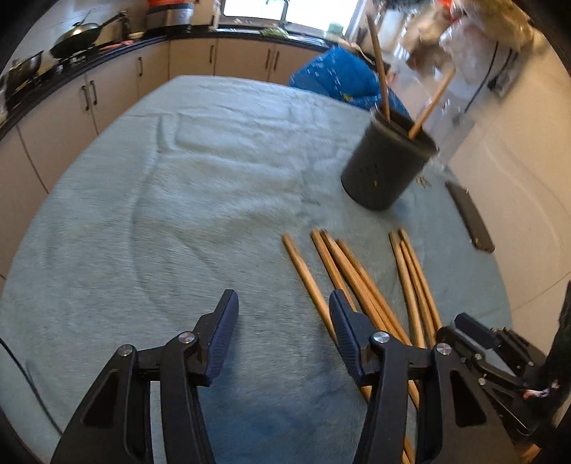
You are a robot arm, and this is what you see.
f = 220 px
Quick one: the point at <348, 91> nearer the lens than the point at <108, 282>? No.
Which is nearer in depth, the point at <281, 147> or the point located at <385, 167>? The point located at <385, 167> is nearer the lens.
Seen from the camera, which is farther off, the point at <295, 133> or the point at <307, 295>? Looks like the point at <295, 133>.
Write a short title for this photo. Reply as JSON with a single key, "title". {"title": "Wooden Sticks on a Kitchen Table"}
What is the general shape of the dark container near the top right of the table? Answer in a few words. Roughly cylindrical, like a cup
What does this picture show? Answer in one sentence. Black robotic grippers reach over a blue-grey surface where several long wooden handles or sticks lie near a dark cup holding more of them, with kitchen cabinets and a counter behind.
